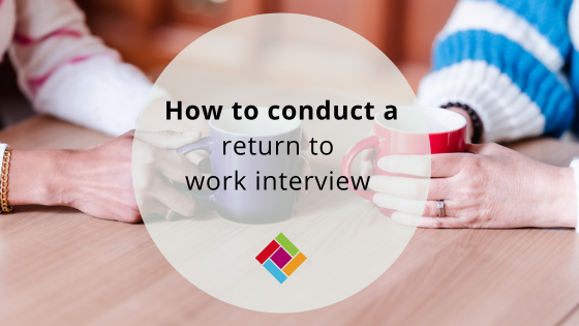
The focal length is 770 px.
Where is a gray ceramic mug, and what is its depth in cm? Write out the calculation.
Pixel: (251, 166)
Edge pixels: (244, 117), (258, 223)
Span in the image = sqrt((258 - 244)^2 + (223 - 117)^2) = 107 px
Physical span ≈ 8.9 cm
Distance from the camera = focal length * physical span / span in the image = 770 * 8.9 / 107 = 64.0 cm
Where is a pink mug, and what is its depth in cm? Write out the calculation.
Pixel: (408, 141)
Edge pixels: (341, 167), (465, 119)
Span in the image = sqrt((465 - 341)^2 + (167 - 119)^2) = 133 px
Physical span ≈ 11.4 cm
Distance from the camera = focal length * physical span / span in the image = 770 * 11.4 / 133 = 66.0 cm
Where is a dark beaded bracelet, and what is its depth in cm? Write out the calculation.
Pixel: (473, 118)
Edge pixels: (456, 102), (482, 137)
Span in the image = sqrt((482 - 456)^2 + (137 - 102)^2) = 44 px
Physical span ≈ 4.7 cm
Distance from the camera = focal length * physical span / span in the image = 770 * 4.7 / 44 = 82.2 cm
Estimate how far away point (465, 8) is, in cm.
93.3
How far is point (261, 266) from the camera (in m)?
0.614
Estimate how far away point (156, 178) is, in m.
0.664
